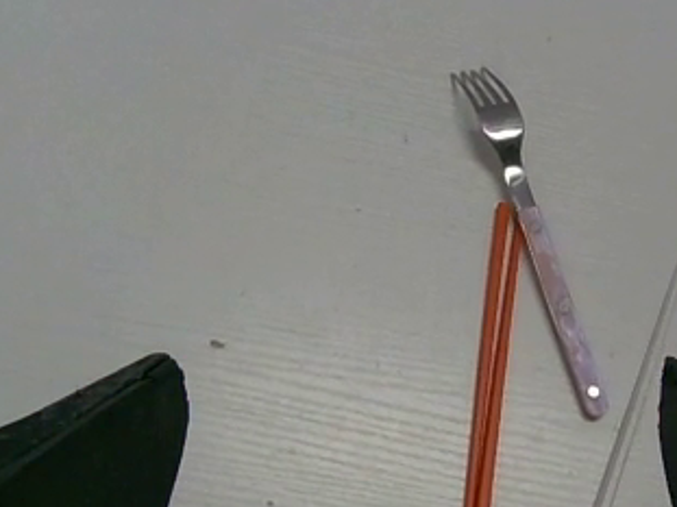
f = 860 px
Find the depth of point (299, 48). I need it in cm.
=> I'd say 49 centimeters.
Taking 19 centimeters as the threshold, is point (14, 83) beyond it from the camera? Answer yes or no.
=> yes
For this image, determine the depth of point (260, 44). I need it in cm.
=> Maybe 49 centimeters.
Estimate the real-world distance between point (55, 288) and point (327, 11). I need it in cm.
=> Just about 22 centimeters.
